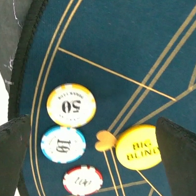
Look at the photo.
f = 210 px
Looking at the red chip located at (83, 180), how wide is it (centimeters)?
4cm
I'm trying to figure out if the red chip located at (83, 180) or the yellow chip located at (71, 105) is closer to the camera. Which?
the yellow chip
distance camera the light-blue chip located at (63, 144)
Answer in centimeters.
19cm
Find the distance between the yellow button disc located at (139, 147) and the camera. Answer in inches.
8in
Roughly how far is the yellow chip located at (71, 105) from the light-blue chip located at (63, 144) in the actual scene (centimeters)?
4cm
